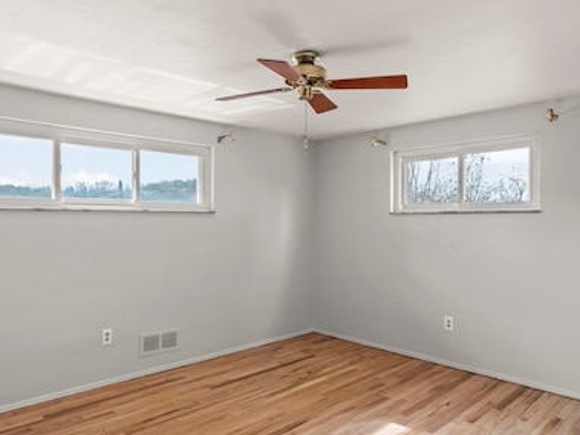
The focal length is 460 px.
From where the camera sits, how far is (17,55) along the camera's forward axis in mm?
2631

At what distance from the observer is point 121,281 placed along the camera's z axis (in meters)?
3.76

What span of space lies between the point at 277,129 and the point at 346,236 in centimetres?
141

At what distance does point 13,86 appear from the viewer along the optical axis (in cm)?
319

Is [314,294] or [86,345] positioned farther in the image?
[314,294]

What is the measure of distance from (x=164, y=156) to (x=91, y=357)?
1.83m

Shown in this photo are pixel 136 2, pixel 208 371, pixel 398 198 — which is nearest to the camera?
pixel 136 2

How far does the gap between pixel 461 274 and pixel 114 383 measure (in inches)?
125

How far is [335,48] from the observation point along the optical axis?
256cm

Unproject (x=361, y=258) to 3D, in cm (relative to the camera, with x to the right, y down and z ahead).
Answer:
(77, 45, 504)

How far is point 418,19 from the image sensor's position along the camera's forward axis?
7.35 feet

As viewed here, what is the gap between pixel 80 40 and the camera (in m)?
2.44

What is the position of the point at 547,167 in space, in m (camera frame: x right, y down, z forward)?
(2.05, -0.40, 3.79)

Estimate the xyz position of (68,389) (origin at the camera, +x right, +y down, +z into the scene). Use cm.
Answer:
(-172, 134, 345)

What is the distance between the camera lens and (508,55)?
2.76m

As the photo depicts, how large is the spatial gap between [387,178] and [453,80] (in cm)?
171

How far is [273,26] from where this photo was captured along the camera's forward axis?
2.29 metres

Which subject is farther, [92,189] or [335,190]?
[335,190]

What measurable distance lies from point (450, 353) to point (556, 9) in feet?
10.2

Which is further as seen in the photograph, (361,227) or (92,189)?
(361,227)

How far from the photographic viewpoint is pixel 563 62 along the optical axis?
2.86m

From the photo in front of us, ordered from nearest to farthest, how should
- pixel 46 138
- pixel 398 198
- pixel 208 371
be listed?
pixel 46 138 → pixel 208 371 → pixel 398 198

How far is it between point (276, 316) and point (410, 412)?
206 centimetres
